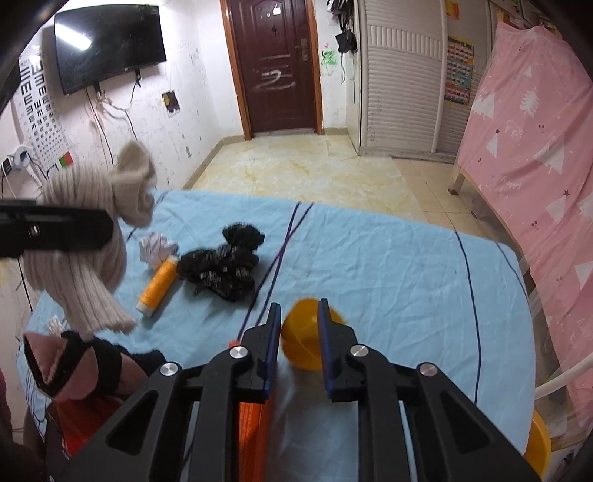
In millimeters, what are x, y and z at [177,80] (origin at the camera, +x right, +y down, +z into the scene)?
(-1007, -1441, 1292)

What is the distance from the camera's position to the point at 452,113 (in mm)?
1454

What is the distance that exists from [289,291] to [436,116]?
2.216 m

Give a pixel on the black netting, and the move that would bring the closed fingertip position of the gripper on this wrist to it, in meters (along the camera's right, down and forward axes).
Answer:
[222,271], offset (-0.056, -0.023, 0.031)

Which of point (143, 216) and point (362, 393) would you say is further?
point (143, 216)

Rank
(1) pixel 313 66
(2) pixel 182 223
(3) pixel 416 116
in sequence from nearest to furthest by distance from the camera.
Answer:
1. (2) pixel 182 223
2. (3) pixel 416 116
3. (1) pixel 313 66

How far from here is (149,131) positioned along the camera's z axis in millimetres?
1130

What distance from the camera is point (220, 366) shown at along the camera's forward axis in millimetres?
70

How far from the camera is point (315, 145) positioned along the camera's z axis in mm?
2115

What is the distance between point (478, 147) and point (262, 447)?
1.730m

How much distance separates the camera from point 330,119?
7.245 feet

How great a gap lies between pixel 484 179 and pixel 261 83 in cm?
225.1

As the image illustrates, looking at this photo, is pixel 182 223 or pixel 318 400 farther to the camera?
pixel 182 223

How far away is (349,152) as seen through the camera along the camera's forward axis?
6.411 feet

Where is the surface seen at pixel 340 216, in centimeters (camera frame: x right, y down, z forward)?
(4.1, -3.5, 21.5)

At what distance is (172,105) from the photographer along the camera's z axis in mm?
1337

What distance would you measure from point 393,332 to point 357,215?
0.387 feet

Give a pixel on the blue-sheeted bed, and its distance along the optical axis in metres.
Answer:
(370, 267), 0.175 metres

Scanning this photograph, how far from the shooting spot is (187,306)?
6.41 inches

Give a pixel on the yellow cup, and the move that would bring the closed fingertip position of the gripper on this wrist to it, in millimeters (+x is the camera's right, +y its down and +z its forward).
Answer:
(307,345), offset (4, 13, -15)
